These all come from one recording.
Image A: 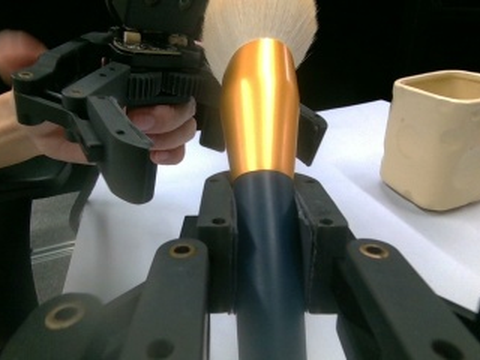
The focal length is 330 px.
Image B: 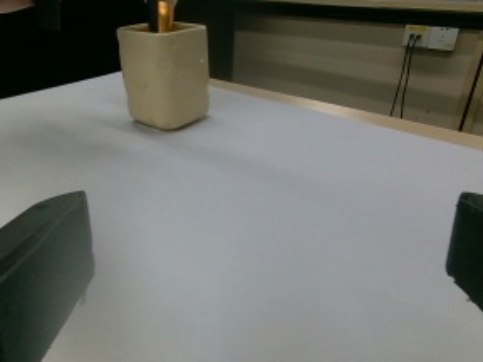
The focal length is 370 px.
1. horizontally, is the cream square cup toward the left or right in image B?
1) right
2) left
2
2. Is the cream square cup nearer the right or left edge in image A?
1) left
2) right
2
